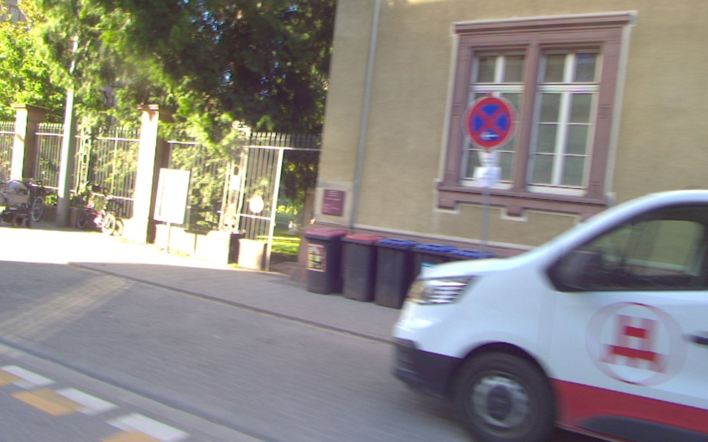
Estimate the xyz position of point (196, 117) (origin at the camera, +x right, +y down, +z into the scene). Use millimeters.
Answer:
(-3607, -2294, 12331)

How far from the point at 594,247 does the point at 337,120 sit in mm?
7066

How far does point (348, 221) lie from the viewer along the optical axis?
32.2 feet

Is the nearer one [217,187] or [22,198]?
[217,187]

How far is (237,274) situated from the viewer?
34.8ft

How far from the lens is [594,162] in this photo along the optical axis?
789 centimetres

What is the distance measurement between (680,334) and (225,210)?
35.6 ft

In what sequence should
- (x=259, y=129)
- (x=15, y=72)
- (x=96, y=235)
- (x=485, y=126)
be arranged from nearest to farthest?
1. (x=485, y=126)
2. (x=259, y=129)
3. (x=96, y=235)
4. (x=15, y=72)

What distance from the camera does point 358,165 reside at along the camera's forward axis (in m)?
9.84

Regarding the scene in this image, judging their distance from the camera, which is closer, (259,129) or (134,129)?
(259,129)

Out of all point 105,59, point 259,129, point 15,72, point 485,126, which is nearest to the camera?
point 485,126

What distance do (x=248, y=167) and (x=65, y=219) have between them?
5568mm

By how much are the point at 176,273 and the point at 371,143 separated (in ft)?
13.9

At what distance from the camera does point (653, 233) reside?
3406 mm

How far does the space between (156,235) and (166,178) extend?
155 centimetres

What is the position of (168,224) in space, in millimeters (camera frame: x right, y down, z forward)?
(-4128, 76, 11977)

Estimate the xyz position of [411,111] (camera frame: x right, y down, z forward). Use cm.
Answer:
(101, -185, 934)

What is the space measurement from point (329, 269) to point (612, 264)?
6018 mm

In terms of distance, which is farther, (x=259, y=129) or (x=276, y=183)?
(x=276, y=183)

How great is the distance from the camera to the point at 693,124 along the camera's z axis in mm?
7325

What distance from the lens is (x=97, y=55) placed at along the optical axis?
12.6m

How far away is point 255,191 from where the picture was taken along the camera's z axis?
12.8 metres

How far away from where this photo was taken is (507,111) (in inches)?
240
